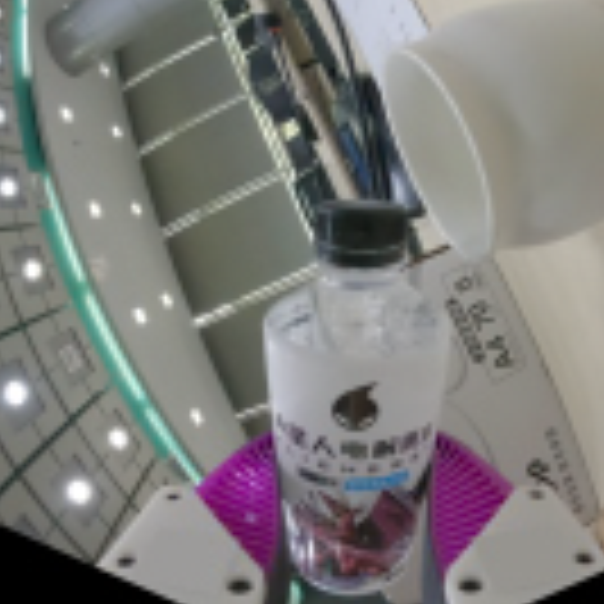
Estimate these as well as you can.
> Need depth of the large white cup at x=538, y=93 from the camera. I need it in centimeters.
Maybe 7.9cm.
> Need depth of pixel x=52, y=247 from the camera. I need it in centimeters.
Maybe 289.0cm.
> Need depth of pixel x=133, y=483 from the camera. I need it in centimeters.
Maybe 268.8cm.
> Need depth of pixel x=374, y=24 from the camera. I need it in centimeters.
Maybe 32.4cm.
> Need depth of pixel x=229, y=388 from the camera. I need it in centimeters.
Maybe 542.7cm.
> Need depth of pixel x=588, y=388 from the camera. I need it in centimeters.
Maybe 23.2cm.
